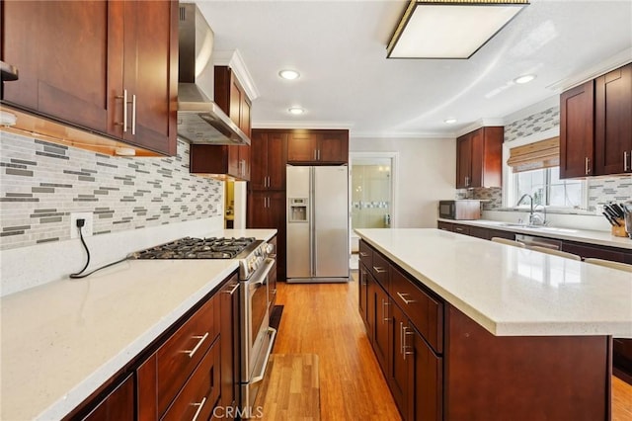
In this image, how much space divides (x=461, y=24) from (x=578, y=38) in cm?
111

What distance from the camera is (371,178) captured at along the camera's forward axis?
6332 millimetres

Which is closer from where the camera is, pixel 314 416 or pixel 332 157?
pixel 314 416

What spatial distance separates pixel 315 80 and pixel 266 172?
6.05ft

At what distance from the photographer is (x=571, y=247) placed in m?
2.55

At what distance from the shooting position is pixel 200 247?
5.55ft

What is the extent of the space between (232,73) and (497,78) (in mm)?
2572

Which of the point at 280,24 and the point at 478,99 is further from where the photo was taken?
the point at 478,99

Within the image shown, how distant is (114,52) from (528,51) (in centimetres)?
290

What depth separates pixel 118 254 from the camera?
139cm

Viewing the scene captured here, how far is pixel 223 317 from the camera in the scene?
49.6 inches

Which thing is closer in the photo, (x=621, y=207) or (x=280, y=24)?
(x=280, y=24)

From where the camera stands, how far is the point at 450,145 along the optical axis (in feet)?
17.0

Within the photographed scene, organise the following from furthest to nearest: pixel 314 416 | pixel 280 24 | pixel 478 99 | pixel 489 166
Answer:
pixel 489 166, pixel 478 99, pixel 280 24, pixel 314 416

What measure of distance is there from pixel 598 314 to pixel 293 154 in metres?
3.99

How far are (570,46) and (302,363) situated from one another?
3202 mm

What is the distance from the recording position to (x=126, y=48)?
98 centimetres

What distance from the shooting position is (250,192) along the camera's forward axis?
14.3 ft

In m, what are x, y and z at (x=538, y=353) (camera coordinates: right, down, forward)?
(0.74, 0.48, 0.96)

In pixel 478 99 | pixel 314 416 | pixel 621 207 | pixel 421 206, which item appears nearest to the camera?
pixel 314 416

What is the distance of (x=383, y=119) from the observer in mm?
4270

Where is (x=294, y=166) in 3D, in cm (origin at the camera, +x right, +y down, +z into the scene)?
(-32, -66, 432)

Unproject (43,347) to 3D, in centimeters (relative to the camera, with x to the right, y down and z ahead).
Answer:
(-54, 27, 57)
